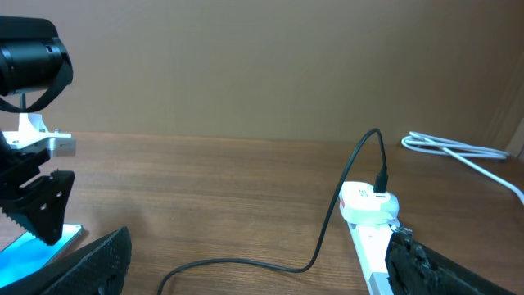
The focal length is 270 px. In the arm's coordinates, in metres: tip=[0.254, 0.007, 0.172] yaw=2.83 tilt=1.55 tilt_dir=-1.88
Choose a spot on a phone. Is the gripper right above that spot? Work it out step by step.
Phone: at (28, 254)
Going straight down, the gripper lands: below the picture
Offset right in the picture ≈ -0.265 m
Offset up in the picture ≈ 0.149 m
Picture right, in the arm's axes = (cos(yaw), sin(yaw)) = (cos(2.83), sin(2.83)) = (-0.952, 0.307)
Picture up, in the arm's axes = (-sin(yaw), cos(yaw)) = (-0.307, -0.952)
Move = offset right × picture right + offset up × picture up = -0.265 × (-0.952, 0.307) + 0.149 × (-0.307, -0.952) = (0.207, -0.223) m
Target = tip + move = (0.254, 0.007) + (0.207, -0.223) = (0.461, -0.216) m
Distance to move = √(0.207² + (-0.223)²) = 0.304 m
Lined up (within 0.02 m)? 0.304 ≥ 0.02, so no
